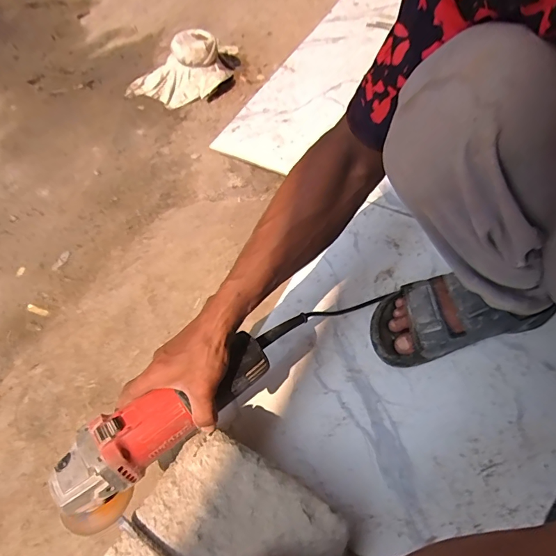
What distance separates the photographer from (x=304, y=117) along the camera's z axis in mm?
867

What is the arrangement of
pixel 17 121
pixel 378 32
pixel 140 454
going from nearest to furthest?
pixel 140 454 < pixel 378 32 < pixel 17 121

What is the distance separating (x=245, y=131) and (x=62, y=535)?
761mm

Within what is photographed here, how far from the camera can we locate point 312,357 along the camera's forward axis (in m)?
0.566

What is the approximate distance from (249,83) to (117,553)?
4.546ft

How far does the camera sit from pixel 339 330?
0.588m

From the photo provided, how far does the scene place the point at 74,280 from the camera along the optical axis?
0.982 m

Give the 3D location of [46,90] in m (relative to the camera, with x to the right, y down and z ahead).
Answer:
(-0.806, -0.651, 1.442)

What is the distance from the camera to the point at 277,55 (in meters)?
1.493

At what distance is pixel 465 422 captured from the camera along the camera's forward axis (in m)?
0.509

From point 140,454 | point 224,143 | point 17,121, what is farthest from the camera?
point 17,121

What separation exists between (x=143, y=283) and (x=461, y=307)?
62.1 centimetres

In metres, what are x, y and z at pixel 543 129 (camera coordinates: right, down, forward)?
(0.147, -0.082, 0.225)

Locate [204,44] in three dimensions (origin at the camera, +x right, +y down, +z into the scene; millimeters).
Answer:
(-235, -744, 1323)

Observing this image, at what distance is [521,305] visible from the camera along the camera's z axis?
44.3 cm

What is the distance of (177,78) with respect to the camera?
4.483 feet

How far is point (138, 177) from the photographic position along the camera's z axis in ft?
3.804

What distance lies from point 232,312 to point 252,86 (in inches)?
47.90

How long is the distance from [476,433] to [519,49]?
1.462 feet

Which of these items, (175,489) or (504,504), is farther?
(504,504)

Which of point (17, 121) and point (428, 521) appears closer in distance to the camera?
point (428, 521)

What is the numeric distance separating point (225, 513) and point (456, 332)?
36.0cm

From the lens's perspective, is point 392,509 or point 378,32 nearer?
point 392,509
